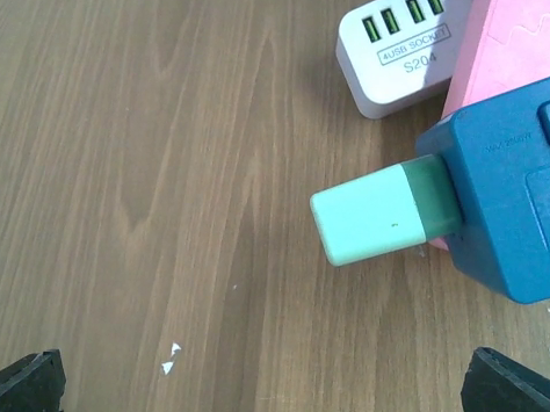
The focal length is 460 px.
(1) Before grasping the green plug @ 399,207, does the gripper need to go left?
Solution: No
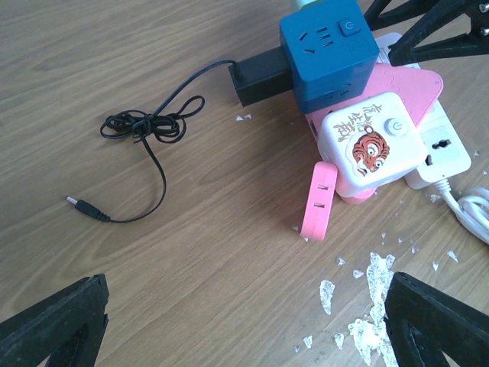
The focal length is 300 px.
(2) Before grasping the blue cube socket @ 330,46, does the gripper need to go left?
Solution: No
